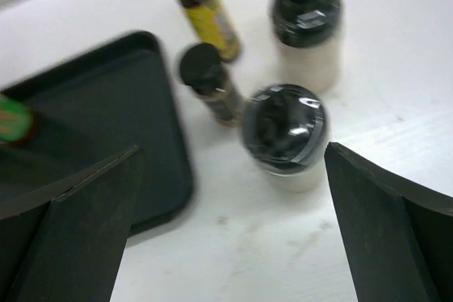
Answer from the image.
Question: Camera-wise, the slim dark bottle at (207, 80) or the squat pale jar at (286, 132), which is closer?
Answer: the squat pale jar

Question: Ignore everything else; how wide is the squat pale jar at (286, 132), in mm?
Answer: 58 mm

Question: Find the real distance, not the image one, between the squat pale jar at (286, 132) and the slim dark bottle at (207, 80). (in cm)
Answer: 8.4 cm

